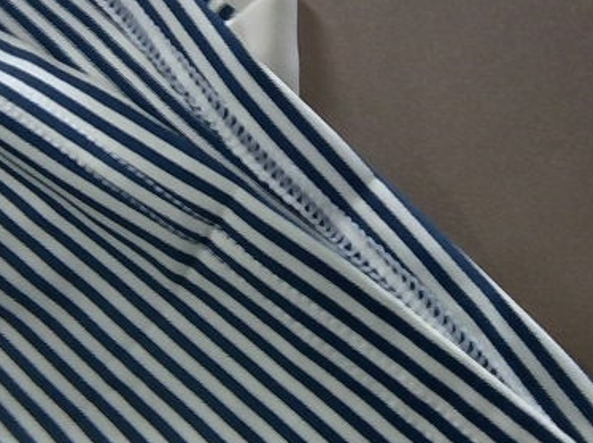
Range to the spot at pixel column 201, row 96? (in metres) Format: JSON
Answer: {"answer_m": 0.180}
Range to the spot at pixel column 399, row 92? (in metres) Format: JSON
Answer: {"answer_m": 0.187}
Range to the spot at pixel column 312, row 3? (in metres) Format: JSON
Answer: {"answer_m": 0.196}
Range to the spot at pixel column 539, row 70? (in metres) Format: JSON
Answer: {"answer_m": 0.180}
Range to the spot at pixel column 441, row 138? (in metres) Format: JSON
Answer: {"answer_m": 0.183}
